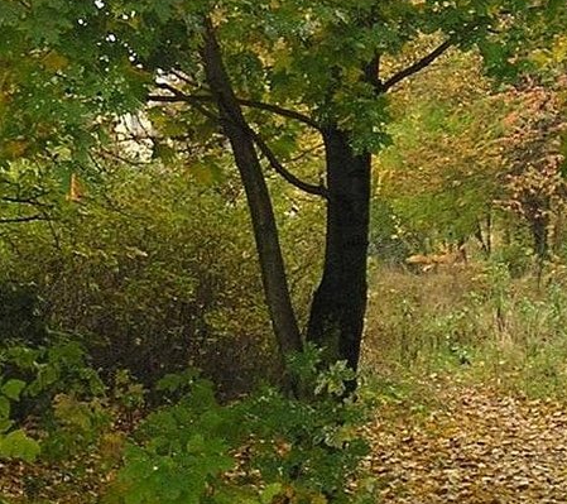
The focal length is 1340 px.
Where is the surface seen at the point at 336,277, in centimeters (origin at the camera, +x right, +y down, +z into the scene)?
(30, 15, 775)

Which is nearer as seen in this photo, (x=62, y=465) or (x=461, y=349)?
(x=62, y=465)

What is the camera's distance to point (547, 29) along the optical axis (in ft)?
20.6

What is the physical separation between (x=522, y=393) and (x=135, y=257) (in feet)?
18.5

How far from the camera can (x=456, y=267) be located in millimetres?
22003

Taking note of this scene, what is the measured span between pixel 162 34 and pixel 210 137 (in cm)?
190

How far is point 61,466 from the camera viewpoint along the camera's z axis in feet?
29.1

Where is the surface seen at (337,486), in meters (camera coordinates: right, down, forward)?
(0.28, 1.20, 6.91)

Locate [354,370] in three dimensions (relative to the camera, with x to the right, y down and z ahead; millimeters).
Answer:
(391, 662, 7513)

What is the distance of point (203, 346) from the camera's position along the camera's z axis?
38.0 feet

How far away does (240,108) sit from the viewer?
286 inches

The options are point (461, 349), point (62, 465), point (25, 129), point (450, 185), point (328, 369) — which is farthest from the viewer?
point (450, 185)

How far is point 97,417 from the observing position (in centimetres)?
756

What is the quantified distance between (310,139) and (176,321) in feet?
7.24

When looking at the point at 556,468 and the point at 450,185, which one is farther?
the point at 450,185

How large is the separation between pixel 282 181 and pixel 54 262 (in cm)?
209

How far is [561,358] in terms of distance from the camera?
1583 cm

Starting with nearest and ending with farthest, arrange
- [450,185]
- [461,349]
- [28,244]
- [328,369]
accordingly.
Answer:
[328,369]
[28,244]
[461,349]
[450,185]

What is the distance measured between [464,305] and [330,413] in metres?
11.9

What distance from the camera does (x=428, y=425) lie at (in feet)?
42.3

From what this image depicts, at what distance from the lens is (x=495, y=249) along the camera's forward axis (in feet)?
87.8

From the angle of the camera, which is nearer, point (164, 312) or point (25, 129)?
point (25, 129)

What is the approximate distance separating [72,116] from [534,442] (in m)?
8.12
